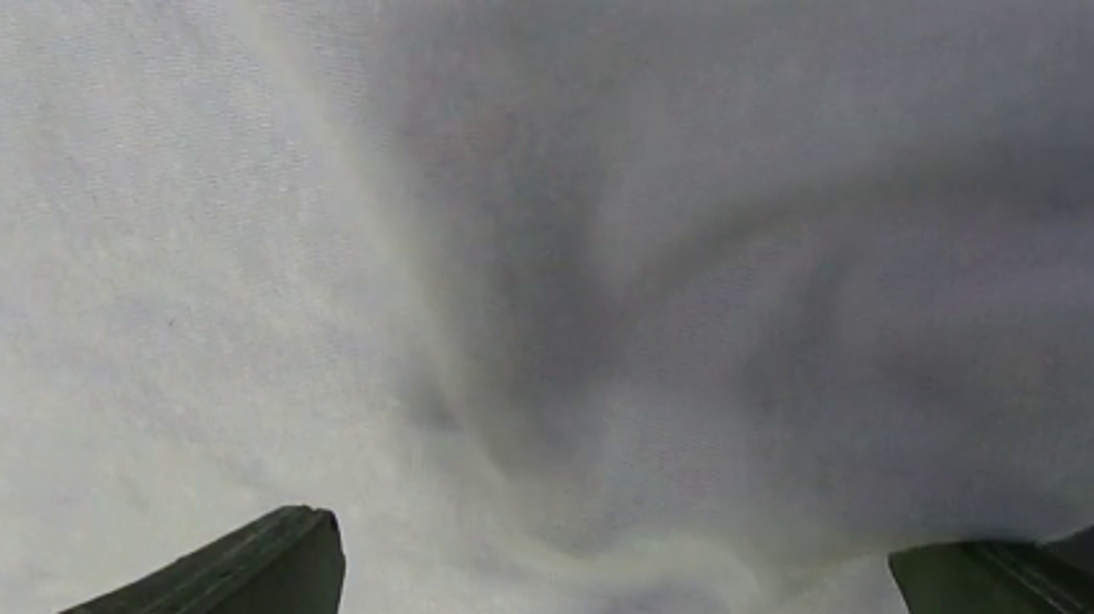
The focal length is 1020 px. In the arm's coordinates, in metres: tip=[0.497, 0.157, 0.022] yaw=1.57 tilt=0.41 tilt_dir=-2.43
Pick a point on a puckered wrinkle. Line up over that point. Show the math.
Puckered wrinkle: pixel (581, 468)
Going straight down, the gripper lands at: (611, 495)
Offset right in the image ≈ -0.005 m
Offset up in the image ≈ 0.003 m
Image right, in the arm's axes = (cos(yaw), sin(yaw)) = (cos(1.57), sin(1.57)) = (0.001, 1.000)
Image up, in the arm's axes = (-sin(yaw), cos(yaw)) = (-1.000, 0.001)
Move = offset right × image right + offset up × image up = -0.005 × (0.001, 1.000) + 0.003 × (-1.000, 0.001) = (-0.003, -0.005) m
Goal = tip + move = (0.497, 0.157) + (-0.003, -0.005) = (0.494, 0.152) m
Distance to move = √((-0.003)² + (-0.005)²) = 0.006 m
Already lined up (within 0.02 m)? 0.006 < 0.02, so yes
